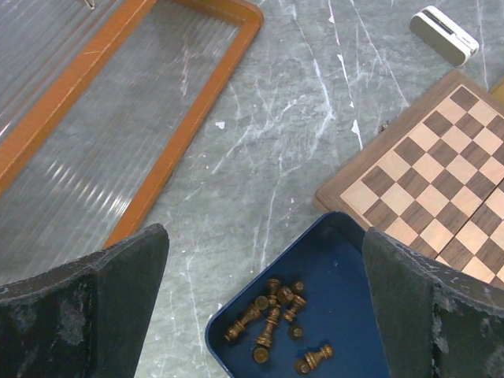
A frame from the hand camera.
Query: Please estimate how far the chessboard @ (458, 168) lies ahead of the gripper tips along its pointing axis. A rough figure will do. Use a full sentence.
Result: The fingertips would come level with the chessboard @ (458, 168) after a forward move of 20 cm.
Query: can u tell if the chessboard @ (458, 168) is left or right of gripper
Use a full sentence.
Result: From the hand's current position, the chessboard @ (458, 168) is to the right.
